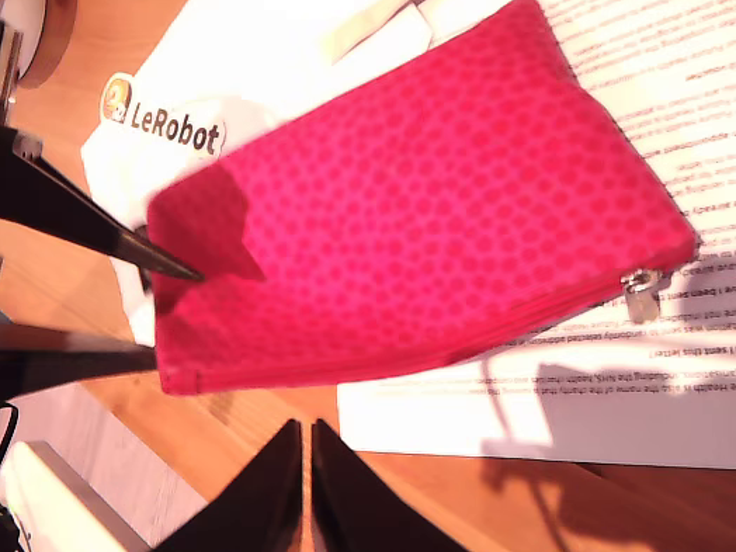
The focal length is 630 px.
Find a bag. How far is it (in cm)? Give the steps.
Location: (462, 202)
Endpoints: (160, 369), (614, 124)
Apparent size = √((614 - 160)² + (369 - 124)²) = 516 px
Physical size ≈ 18.4 cm
Distance from the camera = focal length · physical size / apparent size = 630 · 18.4 / 516 = 22.5 cm
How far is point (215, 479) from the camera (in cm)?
40.3
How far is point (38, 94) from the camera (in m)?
0.64
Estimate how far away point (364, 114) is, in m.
0.27
